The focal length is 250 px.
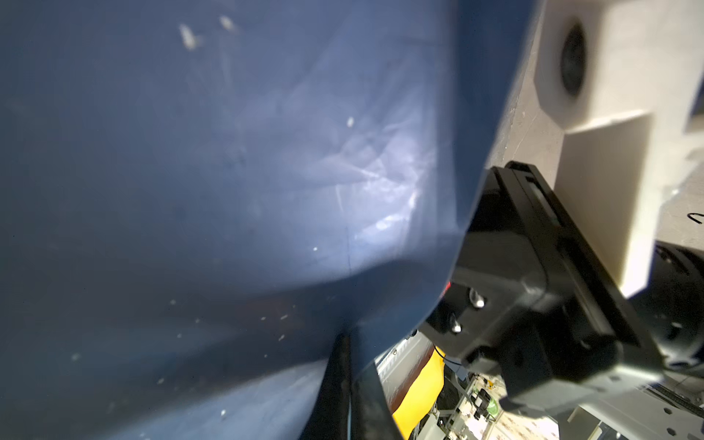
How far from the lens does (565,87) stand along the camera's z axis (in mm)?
61

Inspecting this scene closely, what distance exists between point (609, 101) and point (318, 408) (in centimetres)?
9.4

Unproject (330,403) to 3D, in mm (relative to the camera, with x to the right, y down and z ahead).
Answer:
(-5, 45, 62)

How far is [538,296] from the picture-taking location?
79mm

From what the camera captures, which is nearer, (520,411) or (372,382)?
(372,382)

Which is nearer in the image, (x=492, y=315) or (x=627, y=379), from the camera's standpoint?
(x=627, y=379)

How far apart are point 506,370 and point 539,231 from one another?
0.056 meters

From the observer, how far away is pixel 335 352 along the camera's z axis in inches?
3.10

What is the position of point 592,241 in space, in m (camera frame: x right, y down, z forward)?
(0.086, 0.010, 0.087)

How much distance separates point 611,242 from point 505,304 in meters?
0.037

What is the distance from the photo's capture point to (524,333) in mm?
95

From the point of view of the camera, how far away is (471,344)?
0.106 meters

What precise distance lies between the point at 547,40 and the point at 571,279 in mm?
69

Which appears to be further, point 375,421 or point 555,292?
point 555,292

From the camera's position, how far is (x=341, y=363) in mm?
74

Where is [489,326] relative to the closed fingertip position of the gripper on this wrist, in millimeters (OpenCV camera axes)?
(54, -8, 1)

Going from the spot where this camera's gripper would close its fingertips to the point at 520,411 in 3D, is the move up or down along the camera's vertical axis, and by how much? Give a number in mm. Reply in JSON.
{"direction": "down", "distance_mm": 25}

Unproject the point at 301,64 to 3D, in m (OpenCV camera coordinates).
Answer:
(-0.008, -0.023, 0.041)

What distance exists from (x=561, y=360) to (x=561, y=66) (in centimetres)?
8.7

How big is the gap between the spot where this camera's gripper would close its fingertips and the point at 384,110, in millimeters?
84

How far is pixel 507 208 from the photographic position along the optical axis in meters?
0.102

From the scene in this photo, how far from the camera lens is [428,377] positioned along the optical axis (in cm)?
69.5

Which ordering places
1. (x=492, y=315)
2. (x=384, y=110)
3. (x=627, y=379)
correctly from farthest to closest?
(x=492, y=315)
(x=627, y=379)
(x=384, y=110)

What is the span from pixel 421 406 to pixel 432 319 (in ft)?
2.580

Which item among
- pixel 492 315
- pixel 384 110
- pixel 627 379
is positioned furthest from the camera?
pixel 492 315

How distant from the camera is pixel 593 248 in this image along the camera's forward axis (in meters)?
0.087
